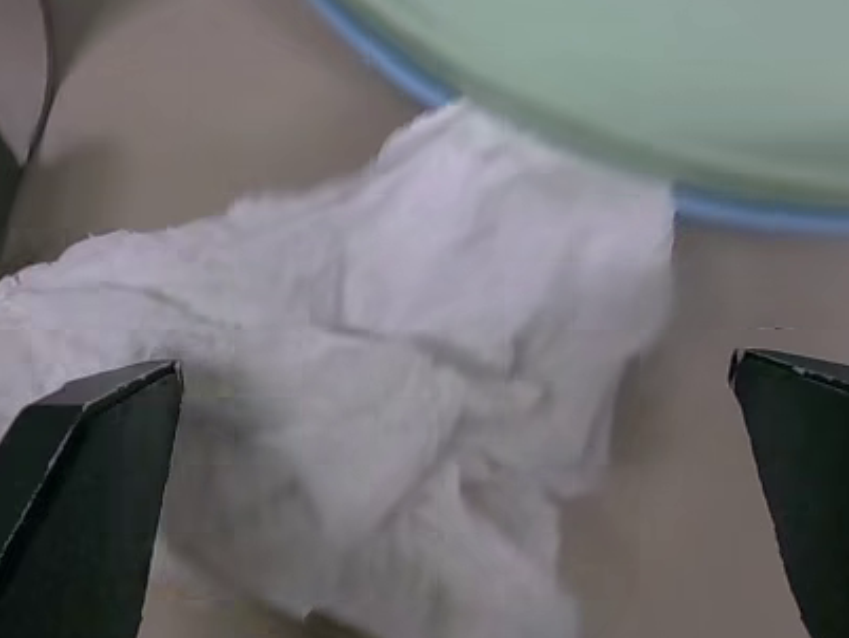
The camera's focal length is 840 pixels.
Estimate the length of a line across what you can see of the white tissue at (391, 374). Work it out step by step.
Real span ≈ 9.0 cm
Endpoints: (36, 233), (609, 461)
Apparent span = √((609 − 36)² + (461 − 233)²) = 617 px
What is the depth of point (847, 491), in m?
0.079
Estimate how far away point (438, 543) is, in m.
0.101
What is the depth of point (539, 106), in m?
0.115
